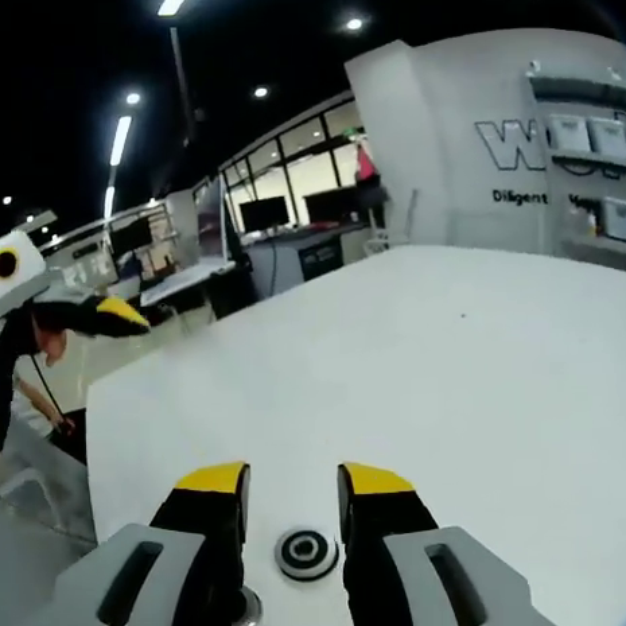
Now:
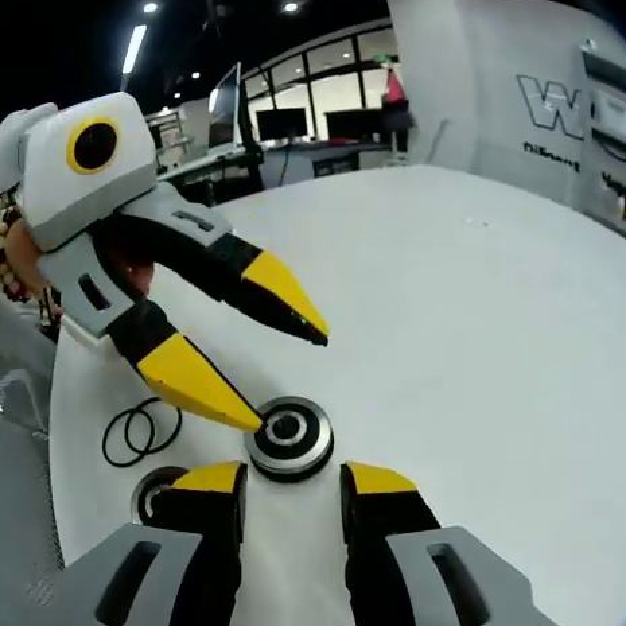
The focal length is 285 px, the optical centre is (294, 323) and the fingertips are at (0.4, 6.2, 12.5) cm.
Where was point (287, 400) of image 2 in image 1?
[304, 528]
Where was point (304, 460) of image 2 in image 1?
[318, 568]
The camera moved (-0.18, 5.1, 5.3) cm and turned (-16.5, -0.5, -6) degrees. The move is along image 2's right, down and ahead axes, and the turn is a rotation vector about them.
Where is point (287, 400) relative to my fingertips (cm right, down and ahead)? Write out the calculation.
Same point in image 1: (304, 528)
Lens distortion: too large to triangulate
Depth by eye ≈ 14.0 cm
Right of the camera = (x - centre x) × depth / focal length = (287 - 294) × 14.0 / 285 = -0.3 cm
Down from the camera = (y - centre y) × depth / focal length = (400 - 323) × 14.0 / 285 = 3.8 cm
From the fingertips = (right, down, depth) - fingertips = (-0.3, 3.8, 14.0) - (0.4, 6.2, 12.5) = (-0.7, -2.4, 1.5) cm
If I closed now, would that point be between the fingertips? no
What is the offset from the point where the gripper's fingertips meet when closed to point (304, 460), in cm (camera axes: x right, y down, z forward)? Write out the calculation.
Same point in image 1: (318, 568)
Lens distortion: too large to triangulate
Depth by eye ≈ 11.4 cm
Right of the camera ≈ 0.5 cm
Down from the camera ≈ 6.0 cm
From the fingertips = (right, down, depth) - fingertips = (0.5, 6.0, 11.4) - (0.4, 6.2, 12.5) = (0.1, -0.2, -1.1) cm
If I closed now, would that point be between the fingertips? yes
